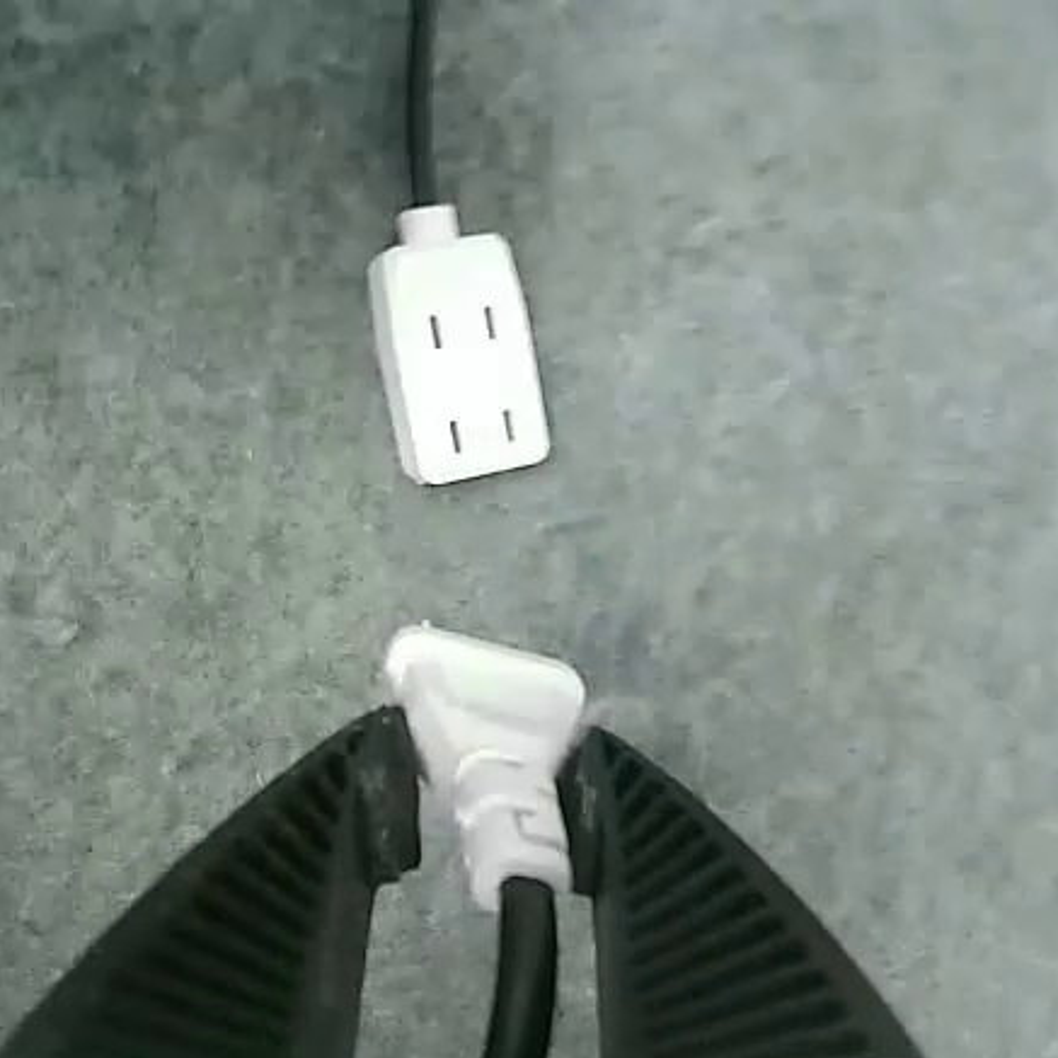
1. Camera-frame coordinates of the white outlet socket (x forward, y right, z down), in cm?
(25.2, -1.5, -4.8)
2. In cm, what is the displacement from the camera's optical center to the white two-prong plug? Use the axes x forward, y right, z down.
(13.4, -0.5, 1.7)
